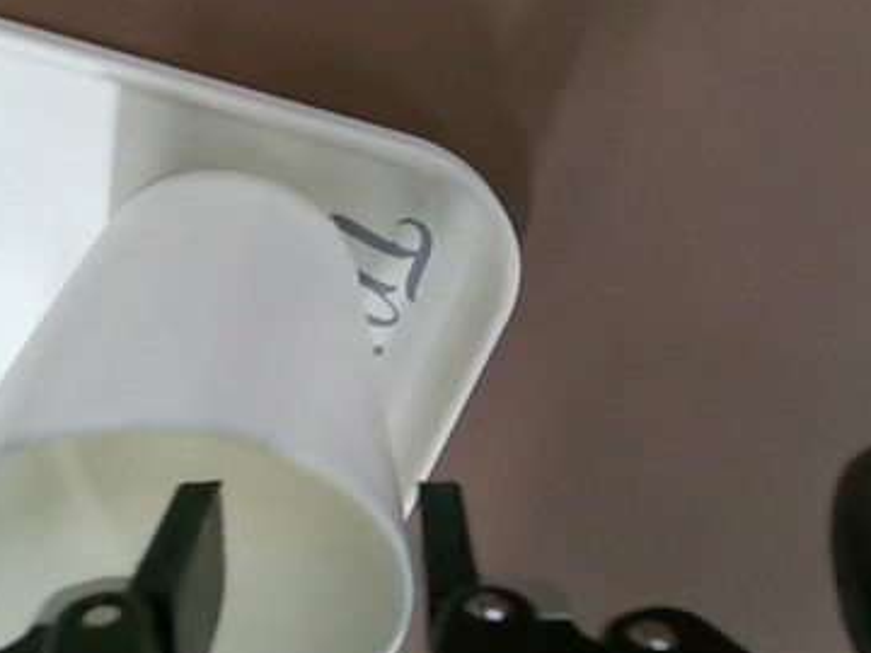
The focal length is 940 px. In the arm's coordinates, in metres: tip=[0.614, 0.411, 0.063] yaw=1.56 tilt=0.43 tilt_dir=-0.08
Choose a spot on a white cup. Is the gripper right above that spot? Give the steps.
White cup: pixel (204, 354)
Where the gripper would land: (316, 530)
Gap right in the image ~ -0.014 m
Gap up in the image ~ 0.045 m
Image right, in the arm's axes = (cos(yaw), sin(yaw)) = (cos(1.56), sin(1.56)) = (0.011, 1.000)
Image up, in the arm's axes = (-sin(yaw), cos(yaw)) = (-1.000, 0.011)
Move = gap right * image right + gap up * image up = -0.014 * (0.011, 1.000) + 0.045 * (-1.000, 0.011) = (-0.045, -0.014) m
Goal = tip + move = (0.614, 0.411) + (-0.045, -0.014) = (0.569, 0.397) m
Distance to move = sqrt((-0.045)**2 + (-0.014)**2) = 0.047 m
Lined up (within 0.02 m)? 0.047 >= 0.02, so no
